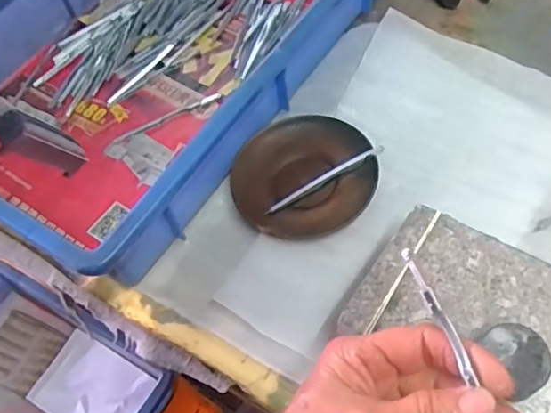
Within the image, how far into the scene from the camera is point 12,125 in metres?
0.517

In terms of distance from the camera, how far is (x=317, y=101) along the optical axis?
1.660 ft

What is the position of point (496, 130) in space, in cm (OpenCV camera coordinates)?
(18.3, -6.3, 45.4)

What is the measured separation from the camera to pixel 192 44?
1.795 feet

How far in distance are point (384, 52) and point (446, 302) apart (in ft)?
0.777

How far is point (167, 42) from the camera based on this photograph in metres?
0.553

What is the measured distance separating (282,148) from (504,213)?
18.1 centimetres

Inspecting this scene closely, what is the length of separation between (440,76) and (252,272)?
0.230m

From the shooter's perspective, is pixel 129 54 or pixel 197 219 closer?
pixel 197 219

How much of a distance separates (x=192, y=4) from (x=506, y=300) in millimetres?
421

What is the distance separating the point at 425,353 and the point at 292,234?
189 millimetres

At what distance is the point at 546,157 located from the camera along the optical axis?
44.3cm

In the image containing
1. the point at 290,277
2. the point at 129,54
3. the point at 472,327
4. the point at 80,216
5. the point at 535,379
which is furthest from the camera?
the point at 129,54

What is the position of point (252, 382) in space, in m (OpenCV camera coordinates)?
(-0.016, 0.119, 0.381)

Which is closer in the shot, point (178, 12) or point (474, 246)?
point (474, 246)

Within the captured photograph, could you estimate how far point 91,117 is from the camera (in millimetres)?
516

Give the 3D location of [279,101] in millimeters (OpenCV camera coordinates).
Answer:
(4, -88, 473)

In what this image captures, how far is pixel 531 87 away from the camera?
0.465m

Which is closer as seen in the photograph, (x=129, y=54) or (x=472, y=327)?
(x=472, y=327)

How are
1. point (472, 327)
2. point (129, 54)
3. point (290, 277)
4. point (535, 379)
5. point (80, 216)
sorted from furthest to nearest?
point (129, 54) → point (80, 216) → point (290, 277) → point (472, 327) → point (535, 379)

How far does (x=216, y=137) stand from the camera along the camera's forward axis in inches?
16.25

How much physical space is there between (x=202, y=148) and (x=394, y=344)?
20.6cm

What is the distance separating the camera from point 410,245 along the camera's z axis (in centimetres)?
35.6
